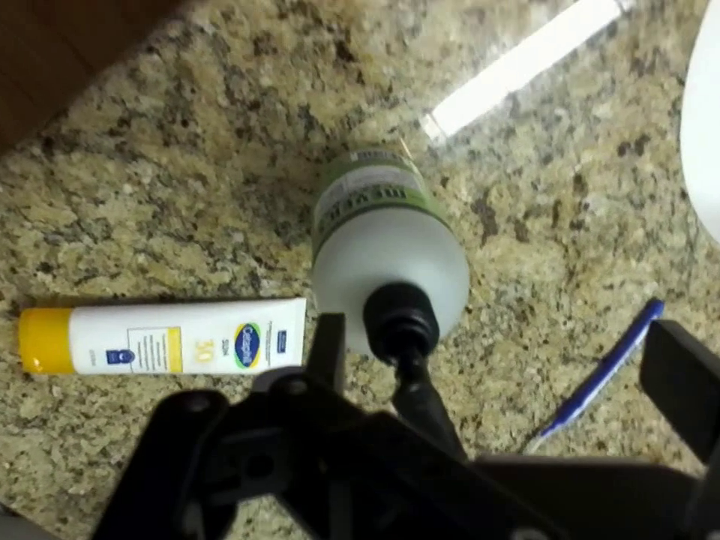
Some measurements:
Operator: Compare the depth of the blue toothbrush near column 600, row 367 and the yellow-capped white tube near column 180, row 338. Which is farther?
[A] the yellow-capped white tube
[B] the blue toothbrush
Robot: B
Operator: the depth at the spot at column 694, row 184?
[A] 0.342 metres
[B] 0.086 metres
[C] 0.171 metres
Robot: A
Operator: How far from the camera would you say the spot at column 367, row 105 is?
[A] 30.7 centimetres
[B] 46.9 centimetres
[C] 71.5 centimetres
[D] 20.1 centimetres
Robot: A
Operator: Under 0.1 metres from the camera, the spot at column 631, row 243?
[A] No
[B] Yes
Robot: A
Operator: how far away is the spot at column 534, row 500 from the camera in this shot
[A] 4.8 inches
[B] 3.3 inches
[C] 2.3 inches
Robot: B
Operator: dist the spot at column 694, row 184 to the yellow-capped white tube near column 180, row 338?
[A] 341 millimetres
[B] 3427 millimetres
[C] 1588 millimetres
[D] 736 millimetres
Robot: A
